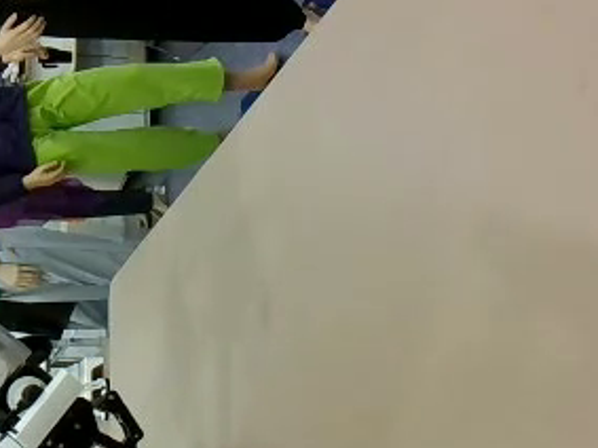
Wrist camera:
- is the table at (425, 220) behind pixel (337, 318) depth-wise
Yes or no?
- no
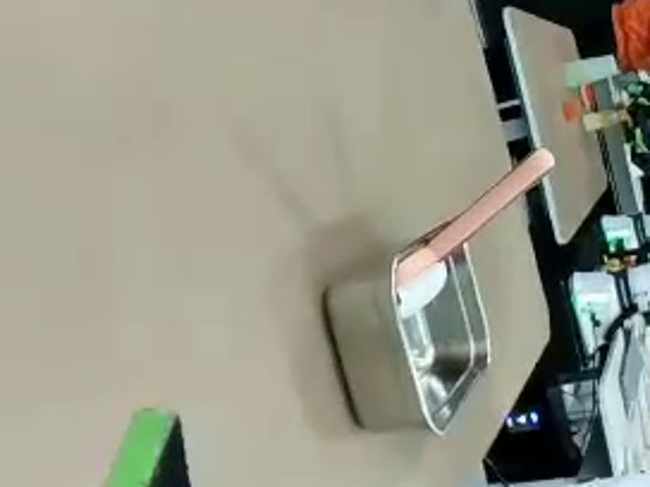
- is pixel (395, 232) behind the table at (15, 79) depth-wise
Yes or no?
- yes
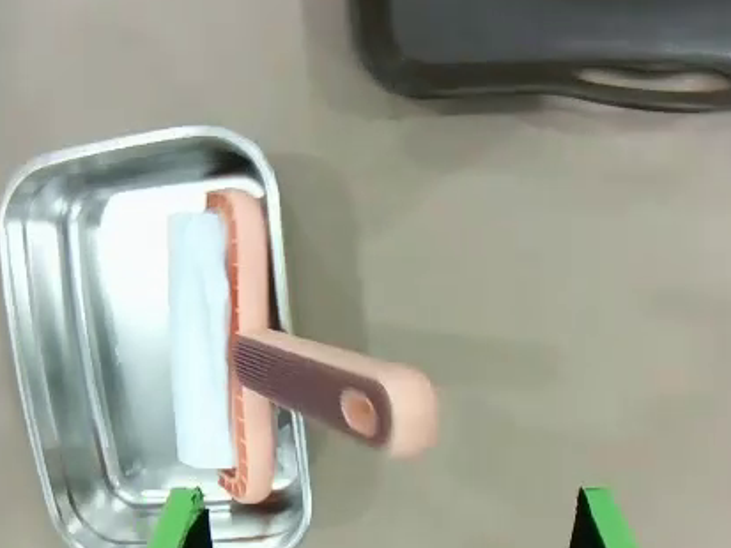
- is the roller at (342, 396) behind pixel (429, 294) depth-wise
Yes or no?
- no
